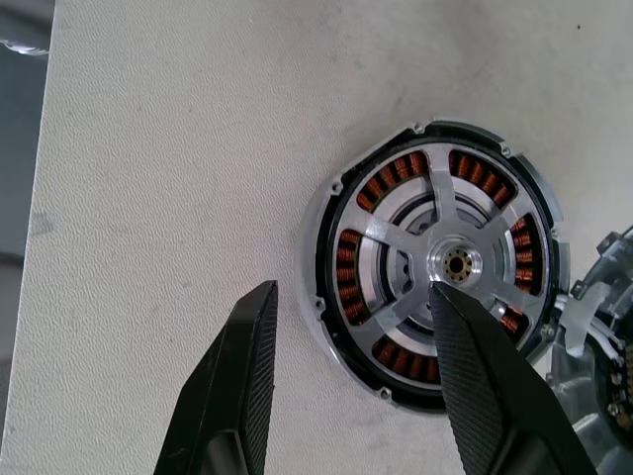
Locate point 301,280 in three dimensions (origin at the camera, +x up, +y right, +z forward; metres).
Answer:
(-0.015, -0.004, 0.133)

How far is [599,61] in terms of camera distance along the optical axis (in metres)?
0.189

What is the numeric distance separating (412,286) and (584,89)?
0.487 feet

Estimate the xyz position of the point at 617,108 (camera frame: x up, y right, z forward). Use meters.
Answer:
(0.063, 0.151, 0.190)

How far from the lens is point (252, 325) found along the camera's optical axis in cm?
7.5

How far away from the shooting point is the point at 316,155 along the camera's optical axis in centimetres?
14.6

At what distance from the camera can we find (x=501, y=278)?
0.120 metres

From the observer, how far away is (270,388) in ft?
0.260

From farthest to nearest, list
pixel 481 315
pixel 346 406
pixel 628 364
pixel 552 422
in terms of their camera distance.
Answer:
pixel 346 406, pixel 628 364, pixel 481 315, pixel 552 422

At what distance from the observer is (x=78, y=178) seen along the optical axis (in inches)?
4.79

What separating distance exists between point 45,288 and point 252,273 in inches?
2.50

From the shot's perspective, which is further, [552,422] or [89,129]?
[89,129]

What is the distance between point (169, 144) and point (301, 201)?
1.94 inches

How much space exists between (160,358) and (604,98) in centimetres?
23.0

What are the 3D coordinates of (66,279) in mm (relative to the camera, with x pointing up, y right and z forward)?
(-14, -76, 119)

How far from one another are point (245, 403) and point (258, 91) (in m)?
0.113

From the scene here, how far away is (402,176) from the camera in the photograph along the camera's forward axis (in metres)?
0.121

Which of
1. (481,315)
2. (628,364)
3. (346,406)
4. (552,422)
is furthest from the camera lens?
(346,406)

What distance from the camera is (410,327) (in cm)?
11.9

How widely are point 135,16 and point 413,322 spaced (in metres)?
0.136

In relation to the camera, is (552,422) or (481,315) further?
(481,315)

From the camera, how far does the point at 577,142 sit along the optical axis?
18.1 cm

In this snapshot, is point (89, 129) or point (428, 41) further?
point (428, 41)
